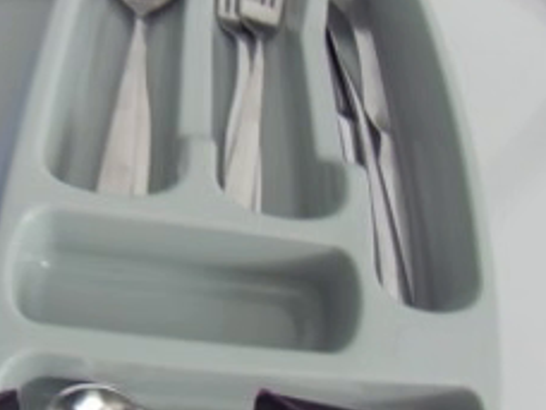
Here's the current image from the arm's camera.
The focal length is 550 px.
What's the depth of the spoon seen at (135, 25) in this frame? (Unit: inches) around 11.3 inches
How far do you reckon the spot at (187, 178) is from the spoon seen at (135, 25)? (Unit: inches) around 5.3 inches
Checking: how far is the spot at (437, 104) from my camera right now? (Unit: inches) around 10.8 inches
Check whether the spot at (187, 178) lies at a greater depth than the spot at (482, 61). no
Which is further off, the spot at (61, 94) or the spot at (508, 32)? the spot at (508, 32)
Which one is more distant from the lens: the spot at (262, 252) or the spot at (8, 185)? the spot at (262, 252)
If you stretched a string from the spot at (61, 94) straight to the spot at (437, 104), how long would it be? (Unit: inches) around 7.3 inches
